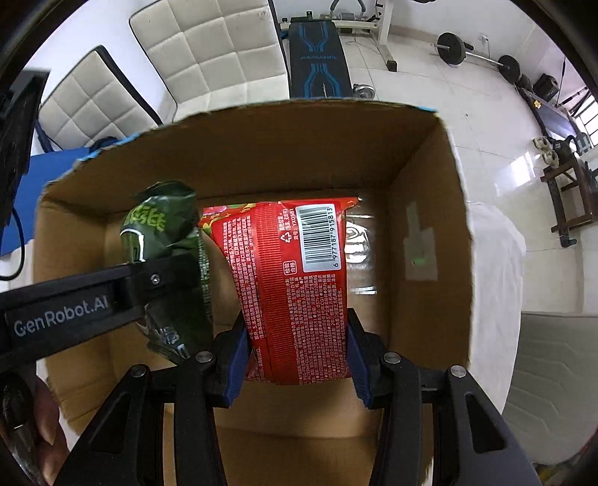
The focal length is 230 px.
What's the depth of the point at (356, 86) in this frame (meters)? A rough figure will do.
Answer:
0.85 m
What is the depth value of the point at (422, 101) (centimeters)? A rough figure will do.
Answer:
91 cm
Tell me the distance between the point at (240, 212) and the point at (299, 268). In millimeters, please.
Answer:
33 mm
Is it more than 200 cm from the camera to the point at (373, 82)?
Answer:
no
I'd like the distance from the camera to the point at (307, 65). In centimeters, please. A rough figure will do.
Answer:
80 cm
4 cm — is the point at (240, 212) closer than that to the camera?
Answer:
no
